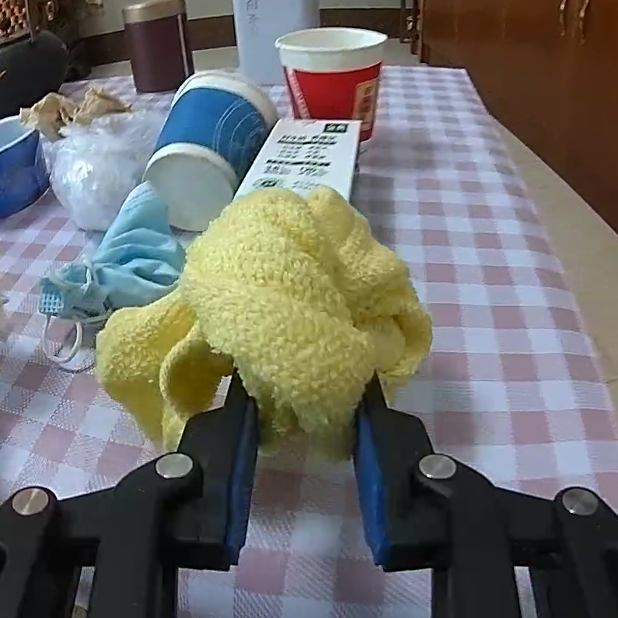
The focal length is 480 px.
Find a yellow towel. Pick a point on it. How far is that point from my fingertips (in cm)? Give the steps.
Where the fingertips would meet: at (304, 382), depth ≈ 12.9 cm
Yellow towel: at (288, 291), depth ≈ 10.4 cm
Ahead = object depth − fingertip depth = 10.4 − 12.9 = -2.5 cm
Right of the fingertips ≈ -0.4 cm
Down from the fingertips ≈ -2.8 cm
Total distance = √(ahead² + right² + down²) = √((-2.5)² + (-0.4)² + (-2.8)²) = 3.8 cm
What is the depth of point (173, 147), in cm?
23.1
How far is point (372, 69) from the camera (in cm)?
28.8
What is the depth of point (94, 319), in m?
0.192
